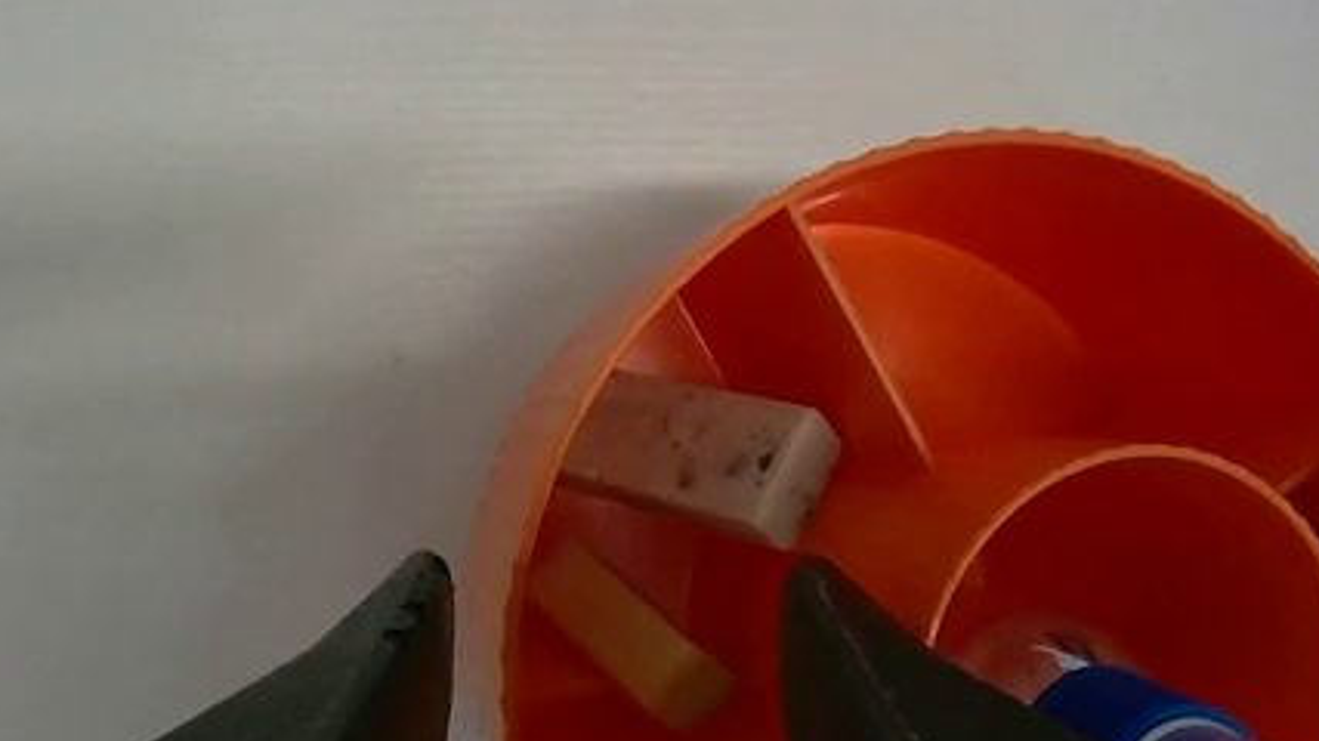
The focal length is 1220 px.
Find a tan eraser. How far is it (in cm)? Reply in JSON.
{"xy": [736, 461], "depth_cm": 17.9}
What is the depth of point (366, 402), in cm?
23.7
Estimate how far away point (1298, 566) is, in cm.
14.9
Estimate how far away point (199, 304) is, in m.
0.230
